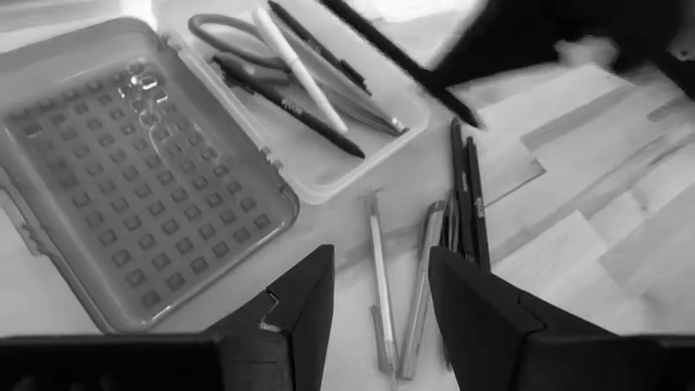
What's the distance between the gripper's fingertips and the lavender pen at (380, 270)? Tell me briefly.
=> Estimated at 6.1 in.
